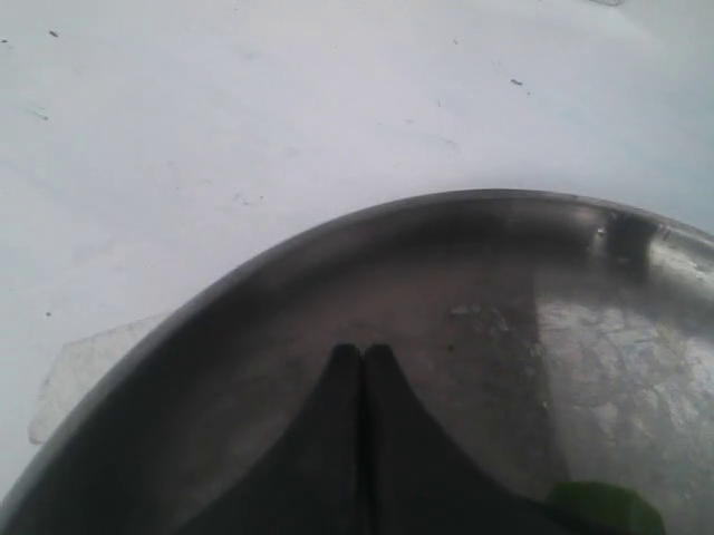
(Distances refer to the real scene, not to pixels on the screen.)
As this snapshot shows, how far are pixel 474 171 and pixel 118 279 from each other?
116mm

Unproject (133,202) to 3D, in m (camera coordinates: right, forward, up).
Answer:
(-0.063, 0.158, 0.011)

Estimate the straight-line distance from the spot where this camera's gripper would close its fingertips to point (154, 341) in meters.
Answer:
0.054

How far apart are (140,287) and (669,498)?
5.77 inches

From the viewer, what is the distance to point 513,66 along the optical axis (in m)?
0.220

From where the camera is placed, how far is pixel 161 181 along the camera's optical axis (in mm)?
163

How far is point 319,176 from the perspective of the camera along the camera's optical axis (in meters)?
0.175

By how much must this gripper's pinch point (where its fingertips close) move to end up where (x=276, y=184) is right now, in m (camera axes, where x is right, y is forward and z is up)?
(-0.026, 0.051, 0.050)

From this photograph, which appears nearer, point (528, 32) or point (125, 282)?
point (125, 282)

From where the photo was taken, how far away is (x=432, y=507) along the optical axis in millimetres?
63

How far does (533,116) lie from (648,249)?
0.221ft

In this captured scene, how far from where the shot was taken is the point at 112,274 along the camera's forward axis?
0.145m

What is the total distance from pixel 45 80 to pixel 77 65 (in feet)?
0.038

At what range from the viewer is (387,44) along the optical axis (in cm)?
21.5

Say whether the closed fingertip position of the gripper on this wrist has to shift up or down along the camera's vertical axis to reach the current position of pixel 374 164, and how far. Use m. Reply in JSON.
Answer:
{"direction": "up", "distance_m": 0.058}

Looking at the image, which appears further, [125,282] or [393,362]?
[125,282]

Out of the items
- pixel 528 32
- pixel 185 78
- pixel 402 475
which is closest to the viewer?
pixel 402 475

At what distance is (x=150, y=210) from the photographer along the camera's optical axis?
0.516 ft

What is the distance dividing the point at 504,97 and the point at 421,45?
3.9 centimetres

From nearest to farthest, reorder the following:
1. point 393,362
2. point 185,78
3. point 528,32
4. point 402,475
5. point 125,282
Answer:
point 402,475, point 393,362, point 125,282, point 185,78, point 528,32

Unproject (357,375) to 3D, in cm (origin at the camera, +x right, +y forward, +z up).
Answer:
(0.0, 10.1, -2.5)

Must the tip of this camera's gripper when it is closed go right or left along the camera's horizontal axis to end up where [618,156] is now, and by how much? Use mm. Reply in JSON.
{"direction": "right", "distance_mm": 95}

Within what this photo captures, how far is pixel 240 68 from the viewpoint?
7.64 inches

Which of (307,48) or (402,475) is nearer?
(402,475)

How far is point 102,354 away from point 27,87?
0.308 ft

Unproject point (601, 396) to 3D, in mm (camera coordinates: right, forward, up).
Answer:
(68, 152, -42)

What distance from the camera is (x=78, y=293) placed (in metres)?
0.141
